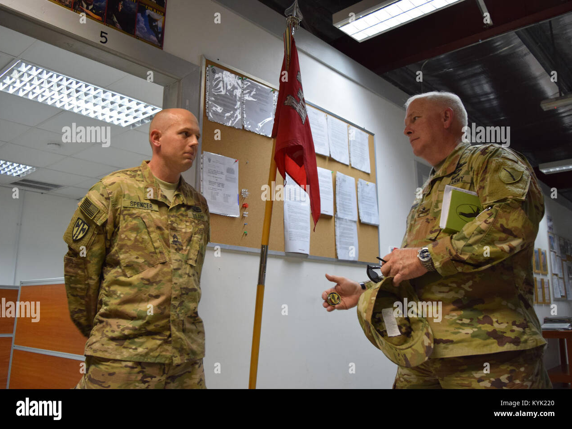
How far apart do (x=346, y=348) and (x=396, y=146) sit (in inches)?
79.4

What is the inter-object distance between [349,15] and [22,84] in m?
3.28

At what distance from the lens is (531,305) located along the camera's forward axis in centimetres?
134

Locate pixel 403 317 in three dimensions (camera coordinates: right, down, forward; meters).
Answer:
(0.37, 0.32, 1.34)

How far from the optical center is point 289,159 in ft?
7.67

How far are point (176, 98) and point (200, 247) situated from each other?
96cm

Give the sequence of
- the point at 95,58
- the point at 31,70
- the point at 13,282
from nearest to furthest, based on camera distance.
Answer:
the point at 95,58
the point at 31,70
the point at 13,282

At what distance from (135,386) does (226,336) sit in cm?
94

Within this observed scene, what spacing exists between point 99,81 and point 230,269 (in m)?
2.76

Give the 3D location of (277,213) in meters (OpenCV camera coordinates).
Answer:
(-0.06, -0.01, 2.73)

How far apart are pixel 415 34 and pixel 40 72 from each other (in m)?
3.41

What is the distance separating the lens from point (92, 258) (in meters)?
1.50

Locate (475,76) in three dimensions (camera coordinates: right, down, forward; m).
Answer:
(2.12, -1.54, 4.78)

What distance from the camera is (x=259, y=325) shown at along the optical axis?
2123 millimetres

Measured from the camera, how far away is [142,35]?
6.99 feet

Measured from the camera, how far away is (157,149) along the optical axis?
1.75 meters

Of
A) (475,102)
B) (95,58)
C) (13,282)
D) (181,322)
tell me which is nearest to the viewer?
(181,322)

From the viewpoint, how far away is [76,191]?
332 inches

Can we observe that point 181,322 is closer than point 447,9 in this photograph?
Yes

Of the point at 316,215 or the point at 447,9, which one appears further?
the point at 447,9

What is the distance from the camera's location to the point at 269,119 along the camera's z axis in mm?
2744

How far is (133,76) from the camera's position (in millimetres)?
3935

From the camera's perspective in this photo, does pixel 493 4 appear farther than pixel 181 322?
Yes
